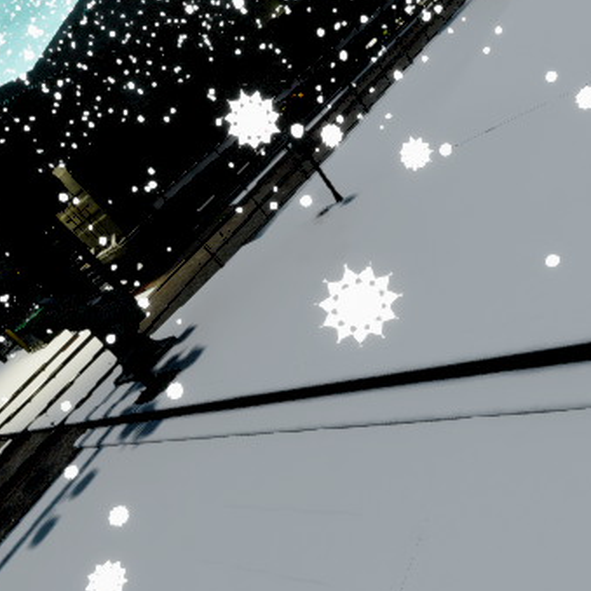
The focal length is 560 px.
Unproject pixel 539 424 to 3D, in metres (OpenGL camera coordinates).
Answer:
(1.74, -0.92, -3.81)

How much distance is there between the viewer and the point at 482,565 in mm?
3231

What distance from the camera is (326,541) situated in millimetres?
4228

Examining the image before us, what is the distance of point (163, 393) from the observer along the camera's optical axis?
8.58 metres

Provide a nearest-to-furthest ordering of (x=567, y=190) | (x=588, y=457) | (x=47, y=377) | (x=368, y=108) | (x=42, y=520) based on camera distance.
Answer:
(x=588, y=457)
(x=567, y=190)
(x=42, y=520)
(x=47, y=377)
(x=368, y=108)

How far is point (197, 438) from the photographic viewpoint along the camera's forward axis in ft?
23.6

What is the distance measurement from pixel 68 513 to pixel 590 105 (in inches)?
322

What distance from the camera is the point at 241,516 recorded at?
5226 mm

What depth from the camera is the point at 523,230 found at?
553 centimetres

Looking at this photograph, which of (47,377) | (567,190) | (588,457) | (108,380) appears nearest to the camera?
(588,457)

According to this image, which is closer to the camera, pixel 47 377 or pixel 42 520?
pixel 42 520

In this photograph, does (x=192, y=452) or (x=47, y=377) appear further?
(x=47, y=377)

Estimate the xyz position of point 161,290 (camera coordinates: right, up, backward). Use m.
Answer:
(-3.50, 0.09, -15.08)

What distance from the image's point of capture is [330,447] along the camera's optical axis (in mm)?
5207

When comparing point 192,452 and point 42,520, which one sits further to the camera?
point 42,520

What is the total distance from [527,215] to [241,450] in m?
4.02

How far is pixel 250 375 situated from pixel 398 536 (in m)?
3.47

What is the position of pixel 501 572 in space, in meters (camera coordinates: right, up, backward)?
(1.21, -1.63, -3.12)

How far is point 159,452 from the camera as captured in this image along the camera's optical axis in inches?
303

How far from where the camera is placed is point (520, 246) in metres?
5.33

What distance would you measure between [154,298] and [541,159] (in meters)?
10.6

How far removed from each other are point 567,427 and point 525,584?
1.12 meters

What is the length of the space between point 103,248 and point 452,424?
16.4 metres
